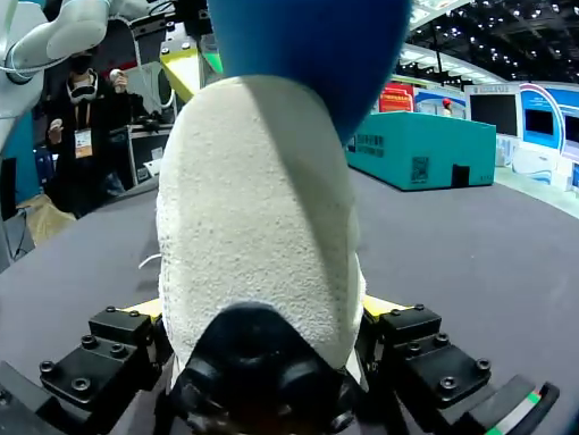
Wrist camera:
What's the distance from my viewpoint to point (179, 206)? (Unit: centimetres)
5.9 centimetres
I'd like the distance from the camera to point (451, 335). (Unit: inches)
4.3 inches
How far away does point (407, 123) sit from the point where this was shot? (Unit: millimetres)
352 millimetres
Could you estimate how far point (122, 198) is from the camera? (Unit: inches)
18.7 inches
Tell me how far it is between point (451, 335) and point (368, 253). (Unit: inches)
4.5 inches
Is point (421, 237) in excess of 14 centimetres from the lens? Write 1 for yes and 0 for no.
1
